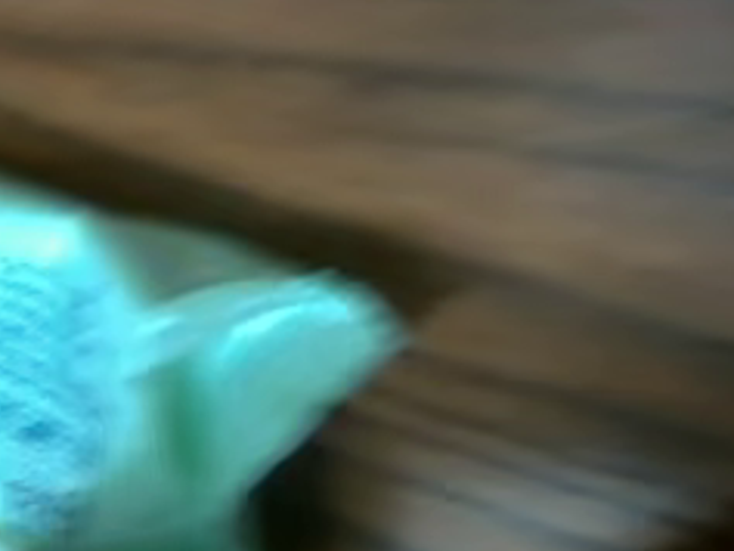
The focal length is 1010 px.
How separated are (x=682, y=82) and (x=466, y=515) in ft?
0.139

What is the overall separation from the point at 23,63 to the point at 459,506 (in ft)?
0.202

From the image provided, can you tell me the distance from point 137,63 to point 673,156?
0.159 feet

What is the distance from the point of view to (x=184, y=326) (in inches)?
3.33

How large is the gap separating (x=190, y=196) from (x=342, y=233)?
16 millimetres

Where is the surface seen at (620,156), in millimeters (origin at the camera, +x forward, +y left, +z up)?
(78, -19, 9)

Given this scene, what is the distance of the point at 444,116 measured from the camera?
0.083 meters

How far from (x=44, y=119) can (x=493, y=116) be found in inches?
1.86

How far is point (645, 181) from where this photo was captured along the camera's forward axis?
0.256 ft

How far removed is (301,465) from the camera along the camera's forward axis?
100 mm

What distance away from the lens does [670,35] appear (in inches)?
2.93

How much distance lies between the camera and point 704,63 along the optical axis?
0.074 meters

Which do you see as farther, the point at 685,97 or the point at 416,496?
the point at 416,496

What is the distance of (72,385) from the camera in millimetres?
90

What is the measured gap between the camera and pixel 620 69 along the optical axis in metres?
0.077

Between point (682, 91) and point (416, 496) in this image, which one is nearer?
point (682, 91)

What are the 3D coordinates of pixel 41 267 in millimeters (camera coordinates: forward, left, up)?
(88, 29, 1)

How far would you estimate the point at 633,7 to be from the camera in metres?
0.075

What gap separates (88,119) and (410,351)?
39mm

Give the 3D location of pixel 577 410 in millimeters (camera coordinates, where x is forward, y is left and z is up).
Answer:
(86, -17, -11)
